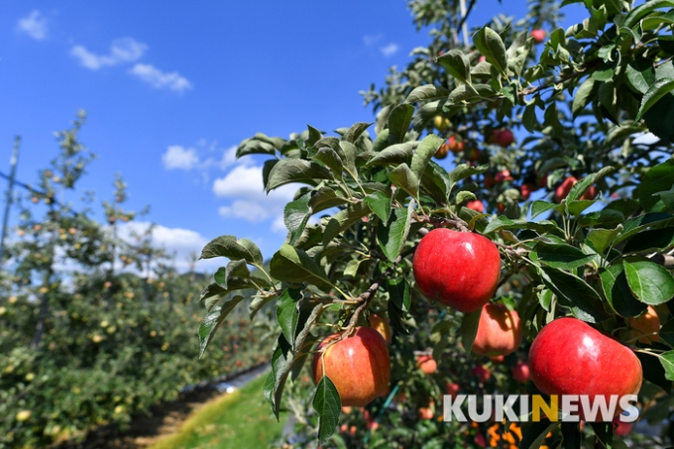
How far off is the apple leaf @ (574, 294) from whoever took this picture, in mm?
375 millimetres

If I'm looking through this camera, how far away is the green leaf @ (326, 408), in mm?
397 millimetres

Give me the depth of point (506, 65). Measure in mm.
523 millimetres

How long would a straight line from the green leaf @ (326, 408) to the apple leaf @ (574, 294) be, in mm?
221 millimetres

